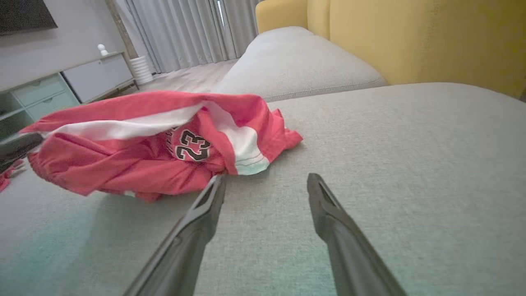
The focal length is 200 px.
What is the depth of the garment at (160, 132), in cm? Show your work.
Physical size ≈ 9.7 cm
Opposite edges: (151, 92), (175, 194)
Apparent size = √((175 − 151)² + (194 − 92)²) = 105 px
Depth = focal length × physical size / apparent size = 200 × 9.7 / 105 = 18.5 cm
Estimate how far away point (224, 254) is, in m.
0.163
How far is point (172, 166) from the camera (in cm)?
18.5
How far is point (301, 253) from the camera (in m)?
0.153
